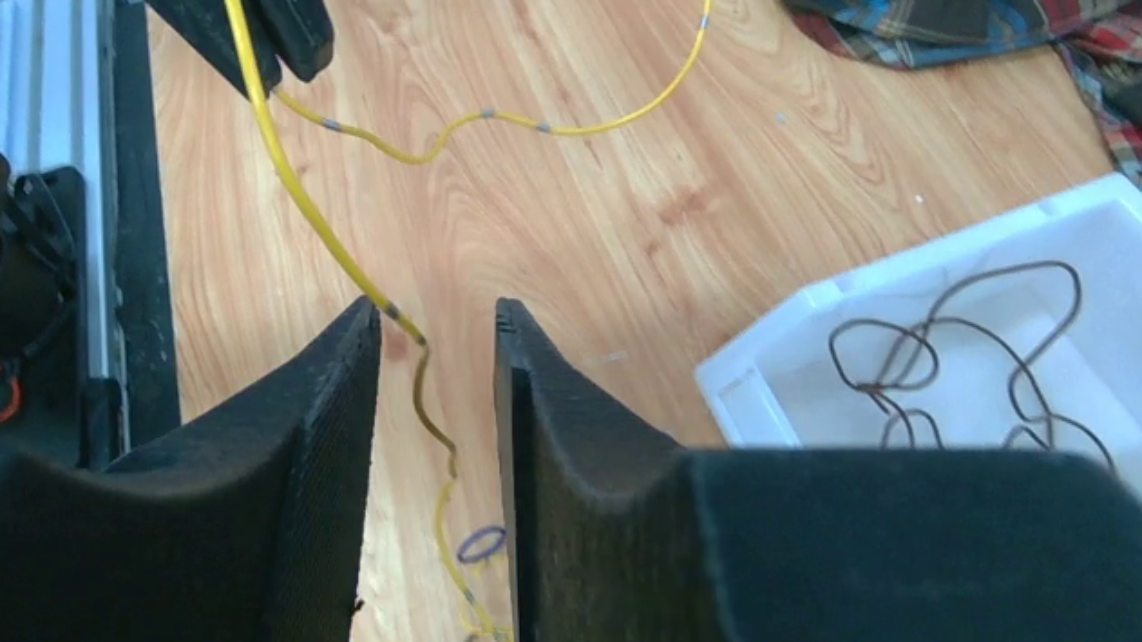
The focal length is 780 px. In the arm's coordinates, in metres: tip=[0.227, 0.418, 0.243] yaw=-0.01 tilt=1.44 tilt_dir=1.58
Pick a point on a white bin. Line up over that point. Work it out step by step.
White bin: pixel (1141, 373)
Where the gripper would land: (512, 541)
Offset right in the picture ≈ 0.263 m
Offset up in the picture ≈ 0.054 m
Picture right, in the arm's axes = (cos(yaw), sin(yaw)) = (cos(-0.01), sin(-0.01)) = (1.000, -0.010)
Picture up, in the arm's axes = (-sin(yaw), cos(yaw)) = (0.010, 1.000)
Move = offset right × picture right + offset up × picture up = 0.263 × (1.000, -0.010) + 0.054 × (0.010, 1.000) = (0.264, 0.051) m
Goal = tip + move = (0.227, 0.418) + (0.264, 0.051) = (0.491, 0.469) m
Length of the move = √(0.264² + 0.051²) = 0.269 m
Lined up before moving (within 0.02 m)? 0.269 ≥ 0.02, so no
